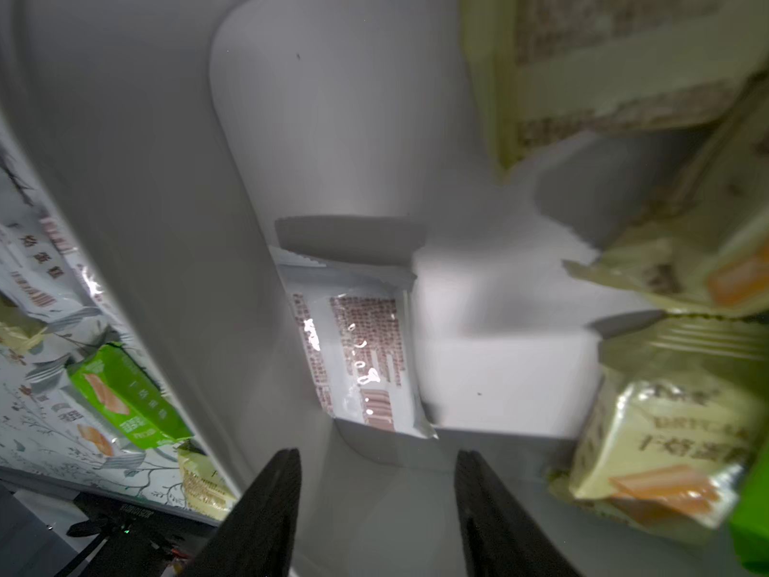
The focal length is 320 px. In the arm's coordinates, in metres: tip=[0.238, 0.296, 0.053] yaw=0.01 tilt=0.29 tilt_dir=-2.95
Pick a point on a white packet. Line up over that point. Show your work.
White packet: pixel (348, 301)
Where the gripper would land: (402, 398)
Offset right in the image ≈ -0.020 m
Offset up in the image ≈ 0.034 m
Image right, in the arm's axes = (cos(yaw), sin(yaw)) = (cos(0.01), sin(0.01)) = (1.000, 0.010)
Image up, in the arm's axes = (-sin(yaw), cos(yaw)) = (-0.010, 1.000)
Move = offset right × image right + offset up × image up = -0.020 × (1.000, 0.010) + 0.034 × (-0.010, 1.000) = (-0.020, 0.034) m
Target = tip + move = (0.238, 0.296) + (-0.020, 0.034) = (0.218, 0.330) m
Length of the move = √((-0.020)² + 0.034²) = 0.039 m
Lined up before the move (within 0.02 m)? 0.039 ≥ 0.02, so no
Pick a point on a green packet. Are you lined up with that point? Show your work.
Green packet: pixel (111, 381)
Where the gripper would land: (402, 398)
Offset right in the image ≈ -0.169 m
Offset up in the image ≈ -0.046 m, ignoring height (the point only appears above the landing spot because of the viewpoint)
Image right, in the arm's axes = (cos(yaw), sin(yaw)) = (cos(0.01), sin(0.01)) = (1.000, 0.010)
Image up, in the arm's axes = (-sin(yaw), cos(yaw)) = (-0.010, 1.000)
Move = offset right × image right + offset up × image up = -0.169 × (1.000, 0.010) + (-0.046) × (-0.010, 1.000) = (-0.169, -0.048) m
Target = tip + move = (0.238, 0.296) + (-0.169, -0.048) = (0.069, 0.248) m
Length of the move = √((-0.169)² + (-0.048)²) = 0.176 m
Lined up (within 0.02 m)? 0.176 ≥ 0.02, so no
